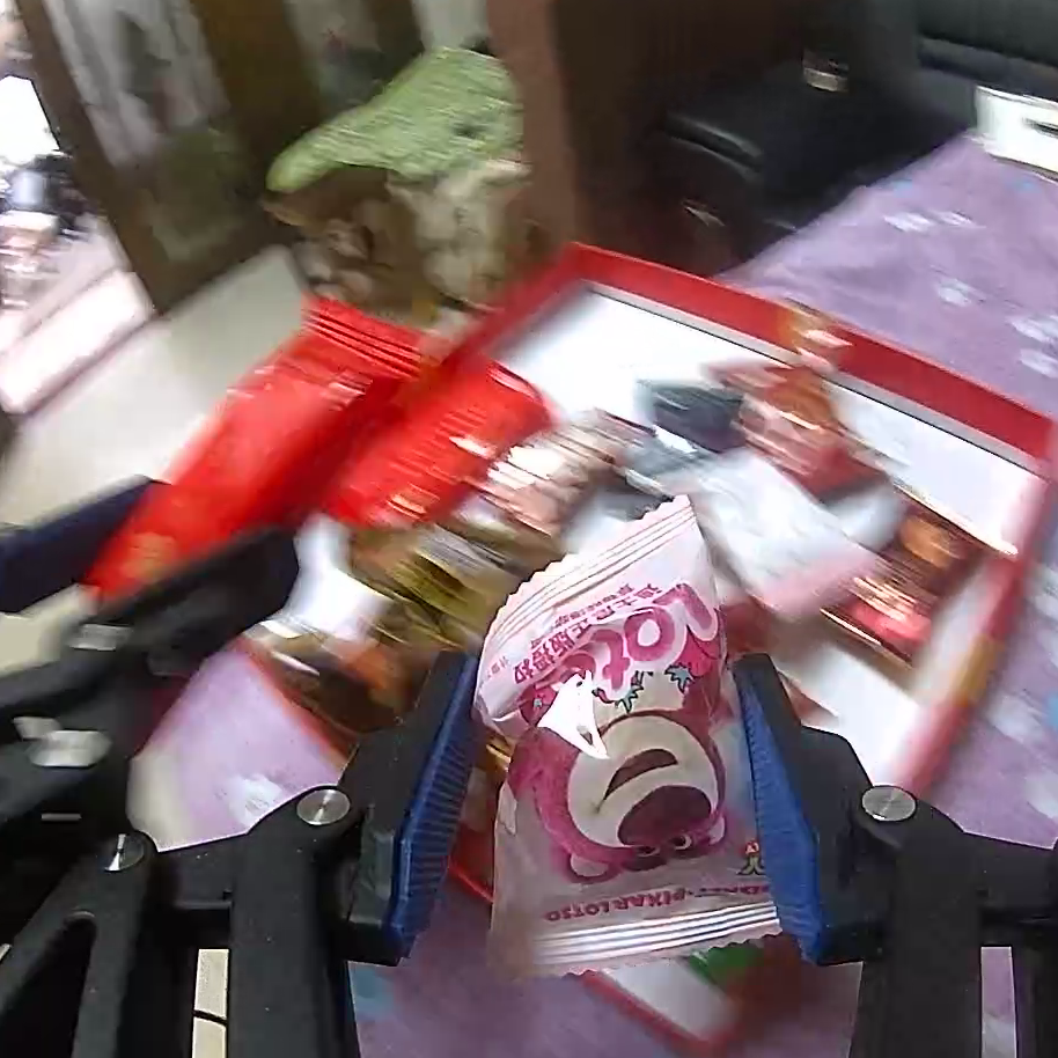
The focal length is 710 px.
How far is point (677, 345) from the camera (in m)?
0.35
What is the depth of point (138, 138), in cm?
212.3
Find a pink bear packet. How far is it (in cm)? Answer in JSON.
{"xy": [626, 830], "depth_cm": 9.1}
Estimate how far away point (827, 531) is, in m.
0.23
